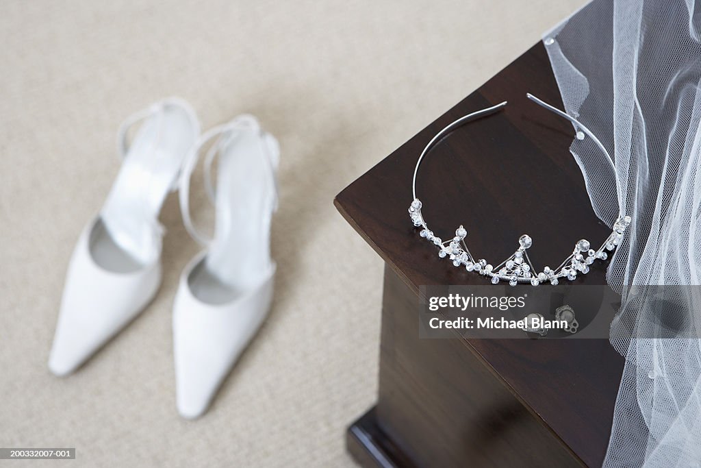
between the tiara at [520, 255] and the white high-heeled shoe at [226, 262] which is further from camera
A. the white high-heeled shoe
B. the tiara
A
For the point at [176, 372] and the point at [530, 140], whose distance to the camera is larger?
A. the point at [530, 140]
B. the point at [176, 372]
B
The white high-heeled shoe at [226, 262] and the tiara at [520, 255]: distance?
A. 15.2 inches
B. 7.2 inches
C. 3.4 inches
A
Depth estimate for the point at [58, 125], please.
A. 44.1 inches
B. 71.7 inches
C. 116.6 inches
A
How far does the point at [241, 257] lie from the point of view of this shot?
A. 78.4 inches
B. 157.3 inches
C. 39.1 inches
C
